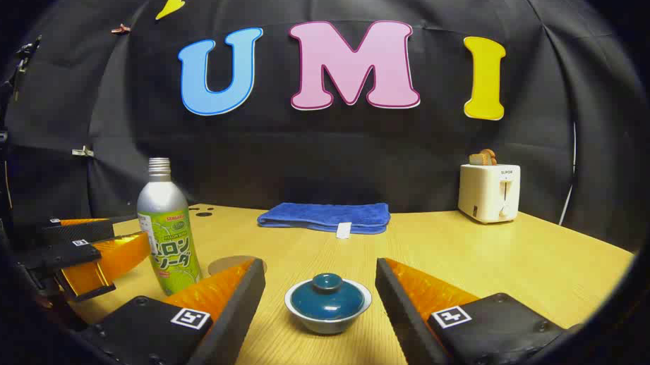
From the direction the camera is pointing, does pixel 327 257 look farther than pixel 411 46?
No

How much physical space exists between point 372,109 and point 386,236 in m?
0.397

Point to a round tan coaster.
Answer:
(230, 262)

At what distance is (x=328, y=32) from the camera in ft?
1.746

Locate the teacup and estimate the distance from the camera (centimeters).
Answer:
[327,304], 16.5 centimeters

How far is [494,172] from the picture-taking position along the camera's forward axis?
1.457 ft

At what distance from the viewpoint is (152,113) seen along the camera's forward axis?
2.055ft

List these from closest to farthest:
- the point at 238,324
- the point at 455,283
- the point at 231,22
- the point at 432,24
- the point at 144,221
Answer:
the point at 238,324
the point at 144,221
the point at 455,283
the point at 432,24
the point at 231,22

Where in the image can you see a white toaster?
(489,192)

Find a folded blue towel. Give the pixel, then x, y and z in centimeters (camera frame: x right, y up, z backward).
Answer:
(325, 216), at (0.2, -11.1, -63.6)

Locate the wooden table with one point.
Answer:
(502, 258)

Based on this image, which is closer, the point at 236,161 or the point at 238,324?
the point at 238,324

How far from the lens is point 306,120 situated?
2.114 feet

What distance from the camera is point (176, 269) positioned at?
0.182 m

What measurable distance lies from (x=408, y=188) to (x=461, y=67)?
0.468 m

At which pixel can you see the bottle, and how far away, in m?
[169,230], 0.177 m

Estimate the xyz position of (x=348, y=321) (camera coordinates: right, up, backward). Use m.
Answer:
(0.021, -0.138, -0.161)

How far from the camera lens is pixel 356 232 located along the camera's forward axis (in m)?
0.546

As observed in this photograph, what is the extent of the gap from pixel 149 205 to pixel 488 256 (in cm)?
50.4

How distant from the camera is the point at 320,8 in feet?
1.669

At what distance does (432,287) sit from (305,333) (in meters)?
0.163

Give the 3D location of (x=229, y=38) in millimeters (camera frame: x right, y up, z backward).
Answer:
(-308, 524, -544)

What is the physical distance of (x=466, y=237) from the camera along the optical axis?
0.432 metres
